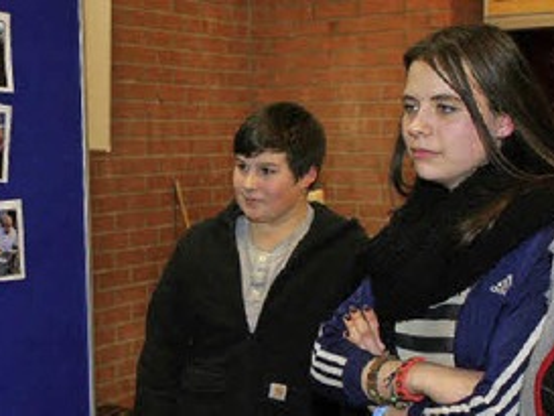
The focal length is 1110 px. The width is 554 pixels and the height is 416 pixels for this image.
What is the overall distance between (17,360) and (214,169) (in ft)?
9.17

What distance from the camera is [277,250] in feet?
9.50

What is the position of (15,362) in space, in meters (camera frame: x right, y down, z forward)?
(-0.58, 0.34, 2.43)

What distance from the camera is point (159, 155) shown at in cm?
477

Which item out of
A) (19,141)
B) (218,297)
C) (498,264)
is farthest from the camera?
(218,297)

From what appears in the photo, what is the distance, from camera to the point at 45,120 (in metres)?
2.45

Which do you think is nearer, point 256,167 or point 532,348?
point 532,348

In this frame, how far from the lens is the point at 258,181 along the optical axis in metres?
2.92

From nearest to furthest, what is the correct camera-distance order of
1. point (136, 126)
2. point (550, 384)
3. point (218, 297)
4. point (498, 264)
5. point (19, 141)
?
point (550, 384) → point (498, 264) → point (19, 141) → point (218, 297) → point (136, 126)

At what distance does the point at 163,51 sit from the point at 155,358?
7.06 ft

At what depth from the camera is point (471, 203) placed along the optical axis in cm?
190

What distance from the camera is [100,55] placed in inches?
164

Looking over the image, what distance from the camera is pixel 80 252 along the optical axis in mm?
2579

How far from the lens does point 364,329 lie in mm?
1998

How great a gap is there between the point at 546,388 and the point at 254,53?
4.19m

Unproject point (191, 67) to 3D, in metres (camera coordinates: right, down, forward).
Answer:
(-0.38, -0.63, 4.99)

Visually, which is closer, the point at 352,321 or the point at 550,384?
the point at 550,384

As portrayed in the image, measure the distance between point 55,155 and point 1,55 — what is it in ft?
0.89

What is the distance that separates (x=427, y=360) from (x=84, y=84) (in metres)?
1.09

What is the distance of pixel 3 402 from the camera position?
2410 millimetres

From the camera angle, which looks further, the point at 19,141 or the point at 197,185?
the point at 197,185

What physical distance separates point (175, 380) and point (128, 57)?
1.97 m

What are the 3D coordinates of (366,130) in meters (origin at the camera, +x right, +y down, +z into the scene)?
(0.41, -0.36, 5.26)
